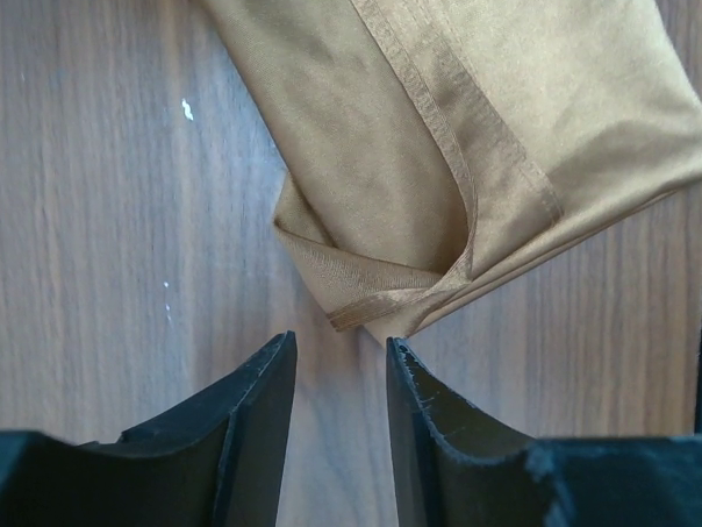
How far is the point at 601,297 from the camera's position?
19.5 cm

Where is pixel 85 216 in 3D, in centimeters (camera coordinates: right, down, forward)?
(-11.1, -1.9, 19.3)

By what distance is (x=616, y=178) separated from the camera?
0.623 ft

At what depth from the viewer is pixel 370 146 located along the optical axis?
7.19 inches

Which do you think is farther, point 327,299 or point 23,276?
point 23,276

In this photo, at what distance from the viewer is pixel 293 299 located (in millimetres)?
195

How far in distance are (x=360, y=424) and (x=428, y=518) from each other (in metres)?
0.145

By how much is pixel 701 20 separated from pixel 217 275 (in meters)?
0.232

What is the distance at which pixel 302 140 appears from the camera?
18.3 cm

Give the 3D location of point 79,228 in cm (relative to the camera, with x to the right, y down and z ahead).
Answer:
(-11.4, -1.5, 19.3)

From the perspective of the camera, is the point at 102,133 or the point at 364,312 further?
the point at 102,133

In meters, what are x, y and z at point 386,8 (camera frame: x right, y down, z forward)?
(0.015, -0.104, 0.185)

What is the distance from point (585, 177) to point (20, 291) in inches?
9.66

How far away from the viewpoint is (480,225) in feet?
0.580

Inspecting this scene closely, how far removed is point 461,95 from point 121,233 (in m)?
0.152

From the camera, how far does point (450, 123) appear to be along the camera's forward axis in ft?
0.596

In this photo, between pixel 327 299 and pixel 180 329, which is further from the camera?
pixel 180 329

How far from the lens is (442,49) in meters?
0.185

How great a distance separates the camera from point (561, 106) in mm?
188

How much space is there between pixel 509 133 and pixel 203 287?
141 millimetres

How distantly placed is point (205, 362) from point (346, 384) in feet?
0.204
